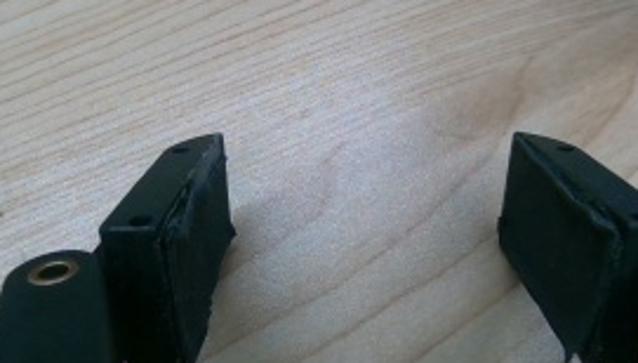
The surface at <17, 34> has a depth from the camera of 5.4in.
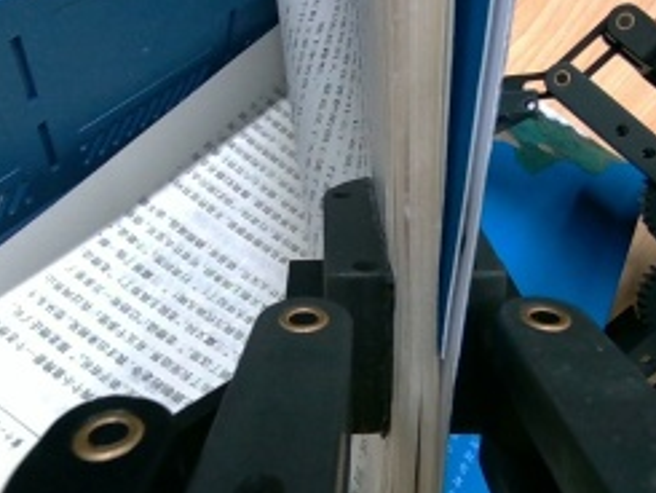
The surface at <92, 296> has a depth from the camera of 8.2in.
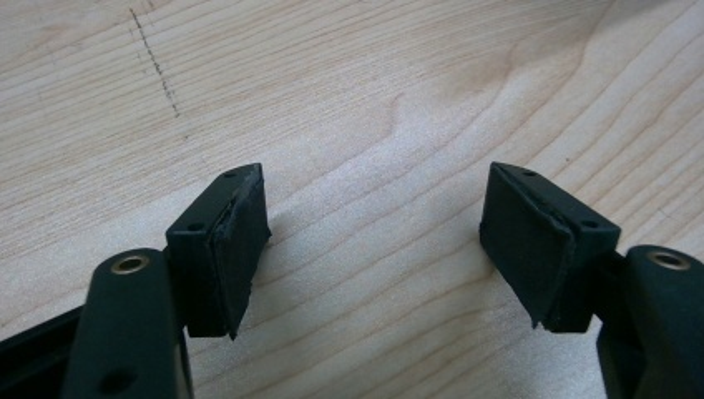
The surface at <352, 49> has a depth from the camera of 5.6in.
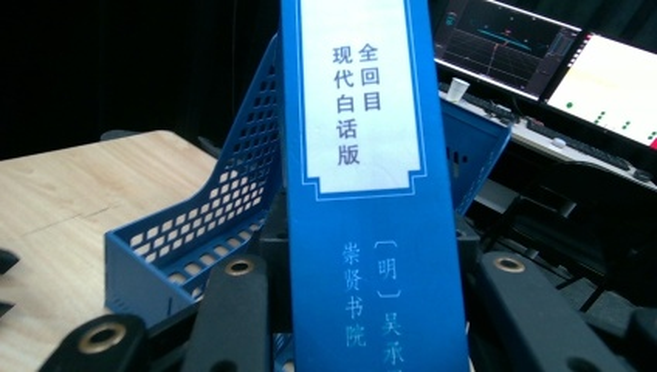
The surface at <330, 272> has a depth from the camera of 2.7in.
